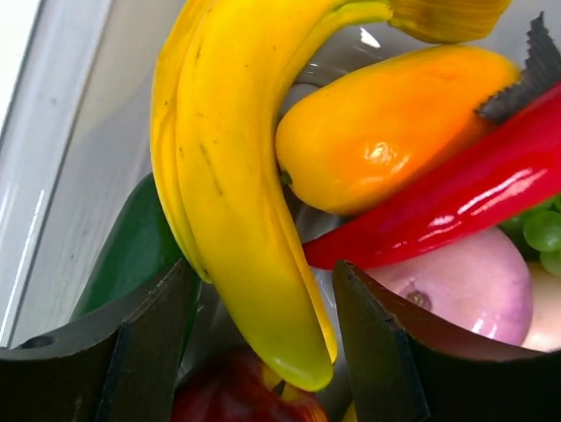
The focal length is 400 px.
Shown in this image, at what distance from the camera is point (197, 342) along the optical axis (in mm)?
203

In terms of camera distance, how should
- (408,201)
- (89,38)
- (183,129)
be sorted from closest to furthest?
(183,129)
(408,201)
(89,38)

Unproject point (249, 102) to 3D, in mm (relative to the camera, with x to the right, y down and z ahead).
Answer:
(-10, -36, 131)

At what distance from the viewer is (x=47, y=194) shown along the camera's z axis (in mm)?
193

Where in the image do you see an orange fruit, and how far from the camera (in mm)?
(391, 127), 151 mm

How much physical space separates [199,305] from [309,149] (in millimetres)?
99

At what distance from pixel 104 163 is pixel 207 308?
89mm

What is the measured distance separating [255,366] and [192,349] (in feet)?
0.15

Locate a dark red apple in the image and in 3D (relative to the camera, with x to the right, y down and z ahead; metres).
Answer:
(238,415), at (-0.016, 0.079, 0.150)

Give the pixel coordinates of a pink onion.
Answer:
(461, 283)

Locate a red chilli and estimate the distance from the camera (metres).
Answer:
(470, 186), 0.138 metres

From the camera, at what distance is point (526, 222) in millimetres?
184

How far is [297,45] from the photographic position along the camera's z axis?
0.14m

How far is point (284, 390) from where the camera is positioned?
16.7 cm

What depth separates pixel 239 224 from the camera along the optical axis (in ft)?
0.42

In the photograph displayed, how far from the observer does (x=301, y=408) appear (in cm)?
16.3

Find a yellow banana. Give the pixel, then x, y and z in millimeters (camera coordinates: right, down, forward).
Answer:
(233, 177), at (-15, -11, 127)

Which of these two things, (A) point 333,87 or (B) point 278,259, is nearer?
(B) point 278,259

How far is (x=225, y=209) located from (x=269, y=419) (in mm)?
87

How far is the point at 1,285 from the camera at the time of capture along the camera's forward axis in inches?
7.68

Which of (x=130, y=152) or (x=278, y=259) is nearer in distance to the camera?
(x=278, y=259)

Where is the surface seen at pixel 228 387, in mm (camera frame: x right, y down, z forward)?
(-21, 71, 157)
